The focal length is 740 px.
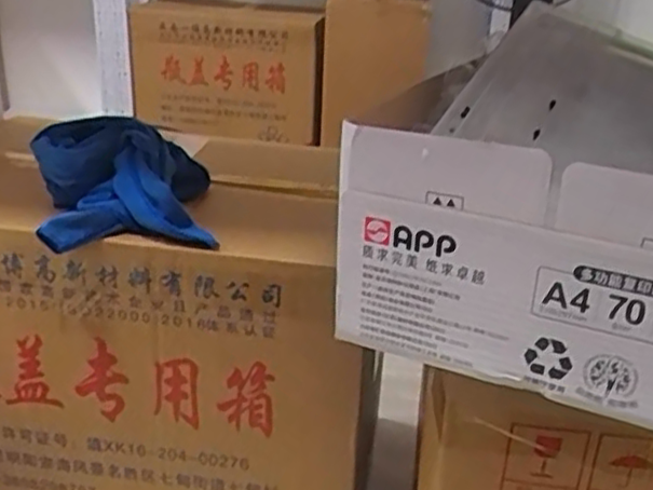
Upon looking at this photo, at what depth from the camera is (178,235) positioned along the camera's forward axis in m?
0.742

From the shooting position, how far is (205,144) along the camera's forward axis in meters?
1.106

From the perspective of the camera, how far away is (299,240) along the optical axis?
0.870 m

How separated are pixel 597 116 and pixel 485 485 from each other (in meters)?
0.338

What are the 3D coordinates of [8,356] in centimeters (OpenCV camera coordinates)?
(-34.9, 12.3, 82.4)

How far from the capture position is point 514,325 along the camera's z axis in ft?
1.670

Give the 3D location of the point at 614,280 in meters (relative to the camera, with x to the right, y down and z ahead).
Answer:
(0.185, 0.023, 0.465)

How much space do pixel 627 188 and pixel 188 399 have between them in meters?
0.536

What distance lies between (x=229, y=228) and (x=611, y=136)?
46.0 centimetres

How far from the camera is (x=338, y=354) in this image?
29.50 inches

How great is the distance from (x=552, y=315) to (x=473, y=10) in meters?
1.776

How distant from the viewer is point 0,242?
30.45 inches

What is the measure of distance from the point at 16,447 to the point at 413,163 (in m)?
0.627

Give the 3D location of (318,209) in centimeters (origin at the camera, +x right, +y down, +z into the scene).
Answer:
(-0.9, -4.2, 87.7)

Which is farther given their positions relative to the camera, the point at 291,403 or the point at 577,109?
the point at 291,403

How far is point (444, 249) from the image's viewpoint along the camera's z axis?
20.39 inches

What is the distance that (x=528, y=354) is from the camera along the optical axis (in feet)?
1.690

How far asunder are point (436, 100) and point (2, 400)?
23.10 inches

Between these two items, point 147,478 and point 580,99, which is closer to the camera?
point 580,99

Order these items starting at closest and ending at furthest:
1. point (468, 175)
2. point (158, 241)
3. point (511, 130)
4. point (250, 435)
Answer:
point (468, 175), point (511, 130), point (158, 241), point (250, 435)

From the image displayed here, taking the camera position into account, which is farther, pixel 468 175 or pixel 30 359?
pixel 30 359

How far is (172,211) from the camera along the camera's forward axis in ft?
2.464

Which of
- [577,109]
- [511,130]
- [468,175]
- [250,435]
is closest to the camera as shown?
[468,175]
